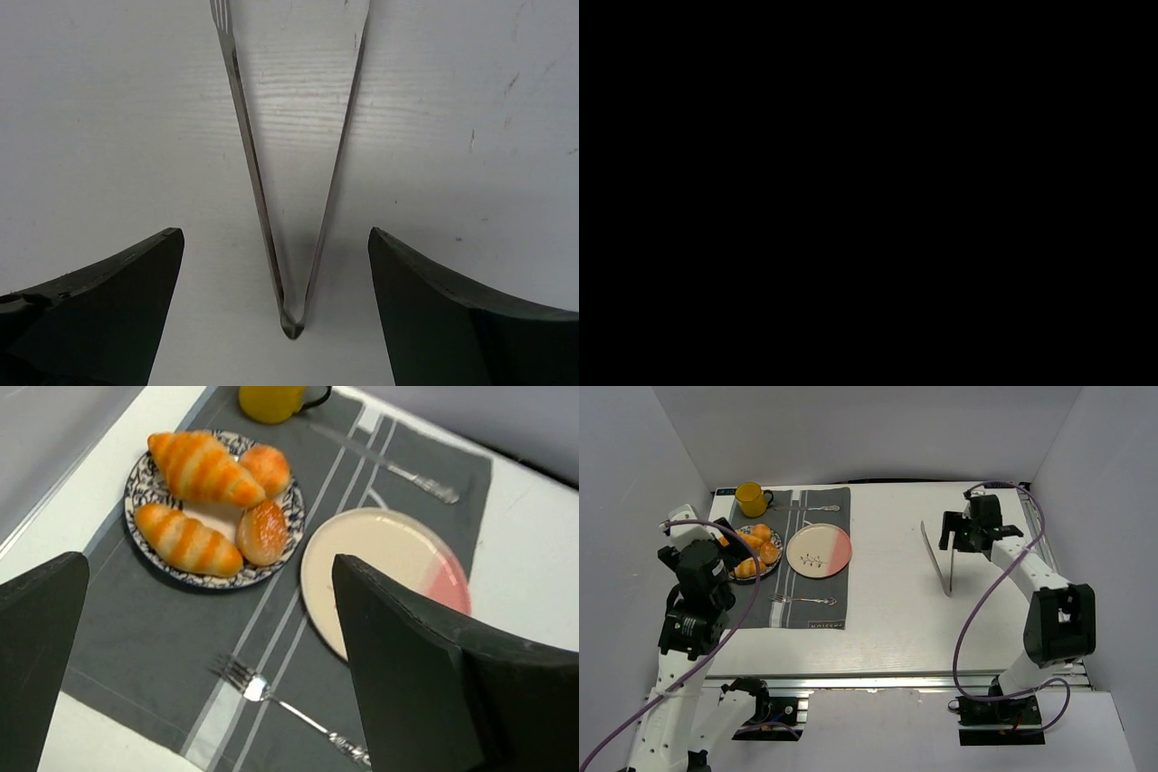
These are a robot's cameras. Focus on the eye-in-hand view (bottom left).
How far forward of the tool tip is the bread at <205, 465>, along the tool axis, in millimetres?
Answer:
272 millimetres
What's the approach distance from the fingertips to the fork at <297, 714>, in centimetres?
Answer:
4.7 centimetres
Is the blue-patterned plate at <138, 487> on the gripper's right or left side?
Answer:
left
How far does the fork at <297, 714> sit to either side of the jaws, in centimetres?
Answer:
right 7.8 centimetres
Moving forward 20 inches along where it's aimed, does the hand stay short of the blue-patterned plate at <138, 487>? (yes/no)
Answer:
no
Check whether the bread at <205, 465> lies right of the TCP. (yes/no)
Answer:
no
